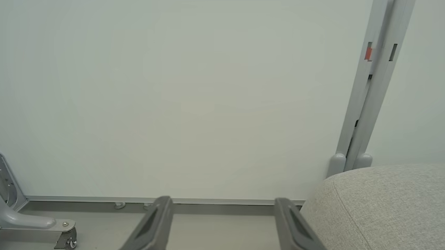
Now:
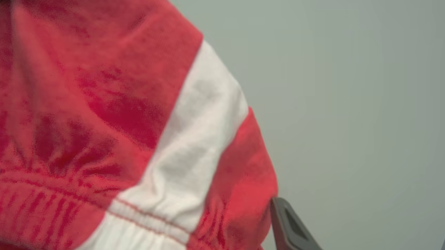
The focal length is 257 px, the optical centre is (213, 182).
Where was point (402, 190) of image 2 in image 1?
[312, 60]
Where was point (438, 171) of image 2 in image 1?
[341, 38]
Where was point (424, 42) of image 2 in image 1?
out of view
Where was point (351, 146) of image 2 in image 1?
[265, 19]
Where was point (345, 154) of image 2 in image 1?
[260, 28]
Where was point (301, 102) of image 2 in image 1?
out of view
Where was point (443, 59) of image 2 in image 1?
out of view
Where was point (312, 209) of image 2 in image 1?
[236, 91]
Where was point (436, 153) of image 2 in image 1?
[339, 19]
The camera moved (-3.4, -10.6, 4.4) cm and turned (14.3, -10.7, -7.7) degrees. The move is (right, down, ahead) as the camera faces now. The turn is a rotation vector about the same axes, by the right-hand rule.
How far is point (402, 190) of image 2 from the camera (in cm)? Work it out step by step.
Match in image 1: (312, 60)
Lens distortion: small
With the camera's turn undone = (312, 60) rotated by (-14.3, 10.7, 7.7) degrees = (373, 141)
Shift in y = 141 - 190 = -49 px
Pixels from centre = 141 - 182 = -41 px
Depth = (focal length * move down - pixels from centre * move ahead) / shift = (257 * (-10.6) - (-41) * 4.4) / (-49) = (-2724.2 - (-180.4)) / (-49) = -2543.8 / (-49) = 51.9 cm
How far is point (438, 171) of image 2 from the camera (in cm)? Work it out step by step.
Match in image 1: (341, 38)
Lens distortion: too large to triangulate
Estimated depth: about 48.4 cm
